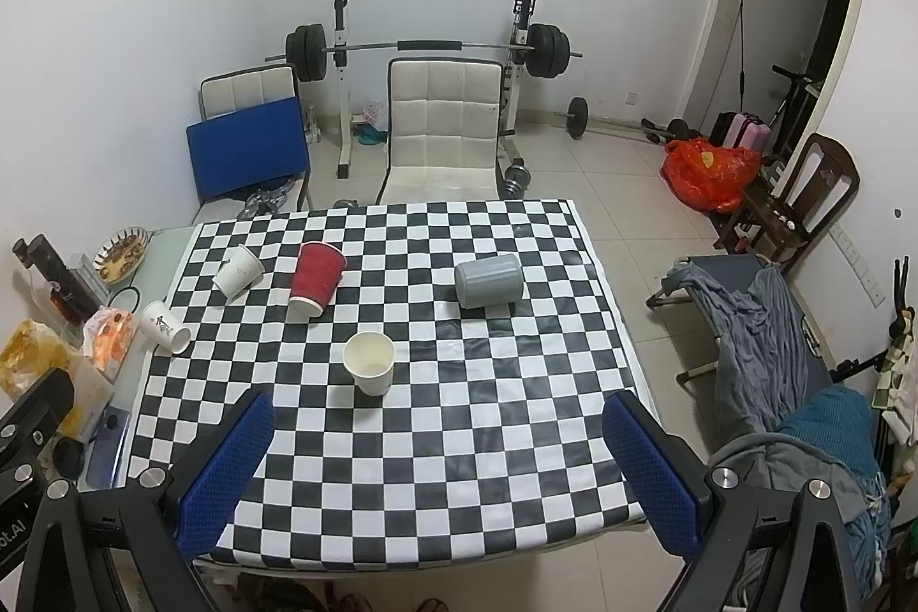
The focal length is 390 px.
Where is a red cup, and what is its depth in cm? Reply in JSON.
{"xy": [315, 278], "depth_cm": 65.9}
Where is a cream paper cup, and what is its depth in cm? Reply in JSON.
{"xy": [369, 361], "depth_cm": 54.8}
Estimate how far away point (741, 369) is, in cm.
109.3
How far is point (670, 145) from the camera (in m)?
2.226
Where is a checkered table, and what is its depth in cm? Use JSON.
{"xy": [441, 460], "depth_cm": 53.3}
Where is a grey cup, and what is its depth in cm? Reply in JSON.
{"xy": [489, 280], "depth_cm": 65.4}
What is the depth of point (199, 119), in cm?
127.7
